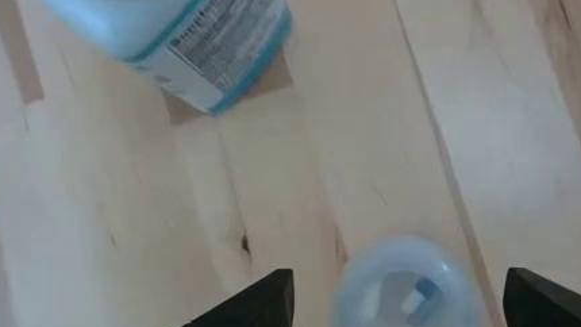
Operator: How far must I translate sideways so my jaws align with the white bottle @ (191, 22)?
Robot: The side-to-side move that centers the gripper on the white bottle @ (191, 22) is 2.0 inches to the left.
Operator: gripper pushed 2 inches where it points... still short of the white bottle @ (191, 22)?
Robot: no
